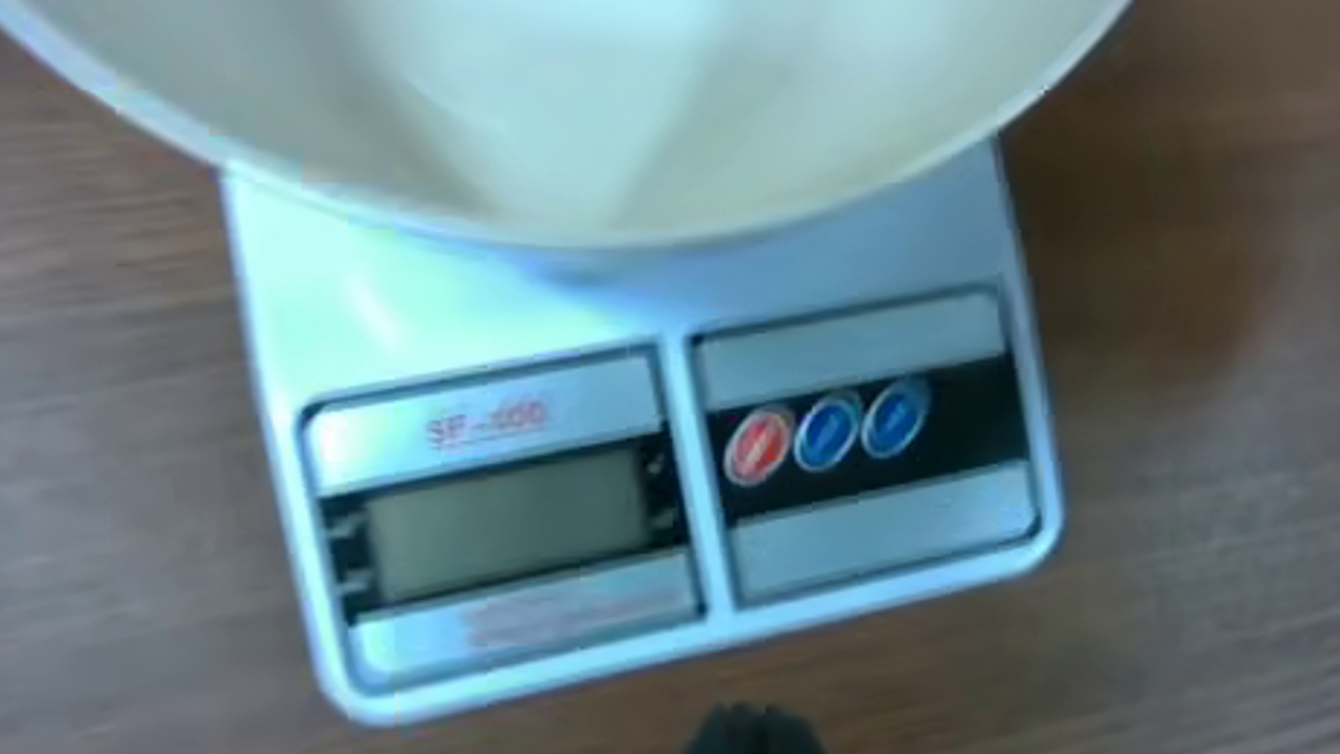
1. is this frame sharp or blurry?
It's blurry, and the small print is hard to read.
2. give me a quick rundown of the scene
A white digital scale with a blank display and one red and two blue buttons sits on a brown wood-look surface. A large pale bowl rests on top of it, cut off by the top of the frame. A dark tip, probably the gripper, shows at the bottom edge.
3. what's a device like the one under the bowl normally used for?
Weighing things, such as ingredients
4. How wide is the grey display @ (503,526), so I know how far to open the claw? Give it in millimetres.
20 millimetres
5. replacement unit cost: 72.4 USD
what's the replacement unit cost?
72.4 USD
